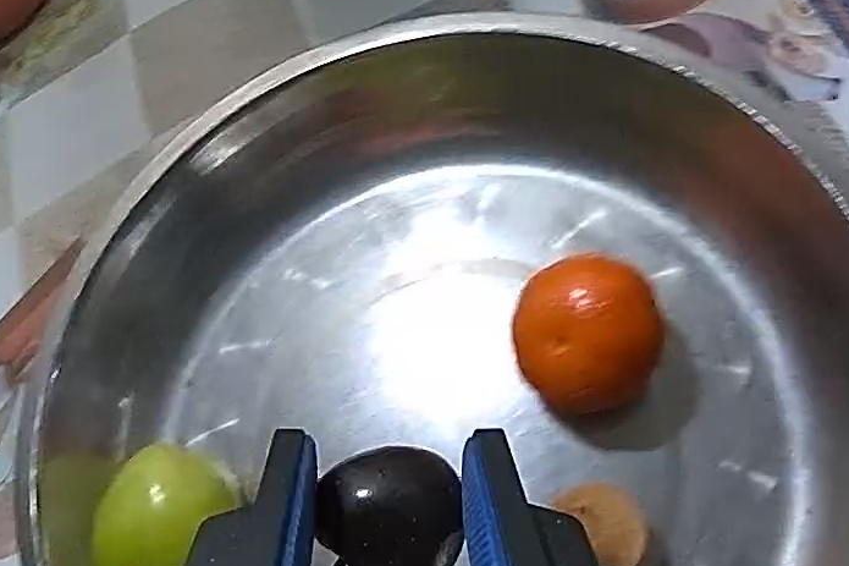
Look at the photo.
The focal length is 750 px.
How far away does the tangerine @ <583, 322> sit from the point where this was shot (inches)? 6.2 in.
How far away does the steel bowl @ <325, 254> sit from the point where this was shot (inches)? 8.6 in.
